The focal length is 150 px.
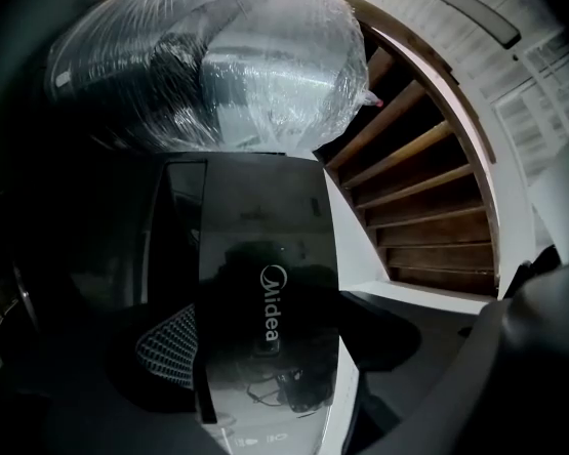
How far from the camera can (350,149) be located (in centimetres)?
123.5

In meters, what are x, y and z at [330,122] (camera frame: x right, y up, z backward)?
(0.137, 0.300, -0.382)

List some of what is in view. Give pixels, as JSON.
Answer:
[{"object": "Midea logo", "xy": [268, 306]}]

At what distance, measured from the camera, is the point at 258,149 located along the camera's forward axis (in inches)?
20.43

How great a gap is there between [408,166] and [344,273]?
3.993 feet

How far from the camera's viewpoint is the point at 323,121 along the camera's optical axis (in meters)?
0.374

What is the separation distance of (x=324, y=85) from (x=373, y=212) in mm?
1513

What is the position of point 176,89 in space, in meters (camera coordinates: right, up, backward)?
(-0.232, 0.299, -0.217)

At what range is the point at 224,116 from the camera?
0.328 meters

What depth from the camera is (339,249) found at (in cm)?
163.2

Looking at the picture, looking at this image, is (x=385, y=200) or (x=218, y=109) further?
(x=385, y=200)

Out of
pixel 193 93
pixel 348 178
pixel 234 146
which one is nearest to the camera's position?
pixel 193 93

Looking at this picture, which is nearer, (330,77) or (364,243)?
(330,77)

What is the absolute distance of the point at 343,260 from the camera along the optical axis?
1.645 meters

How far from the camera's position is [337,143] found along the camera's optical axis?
4.367 ft

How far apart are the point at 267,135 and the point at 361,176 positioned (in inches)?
46.71

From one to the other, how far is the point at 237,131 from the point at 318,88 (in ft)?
0.834

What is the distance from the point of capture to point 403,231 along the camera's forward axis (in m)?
1.302
